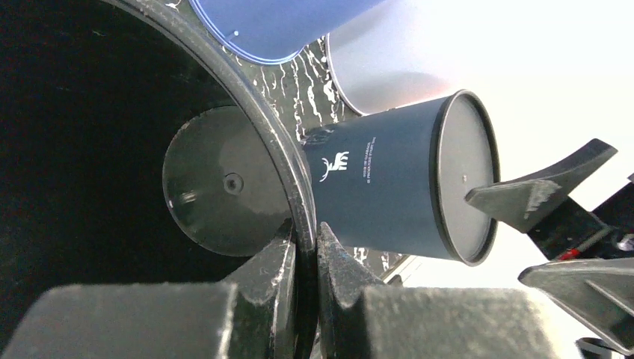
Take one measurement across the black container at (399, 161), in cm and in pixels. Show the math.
Real span: about 19.6 cm
Edges: (392, 110), (420, 255)
Span in pixels = sqrt((420 - 392)^2 + (255 - 110)^2) = 148 px
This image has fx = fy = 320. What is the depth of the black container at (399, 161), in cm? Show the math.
Distance = focal length * real span / span in pixels = 320 * 19.6 / 148 = 42.4 cm
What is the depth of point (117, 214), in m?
0.20
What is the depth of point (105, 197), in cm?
20.1
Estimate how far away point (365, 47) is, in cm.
57.3
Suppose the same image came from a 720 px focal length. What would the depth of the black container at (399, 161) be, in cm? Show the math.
Distance = focal length * real span / span in pixels = 720 * 19.6 / 148 = 95.4 cm
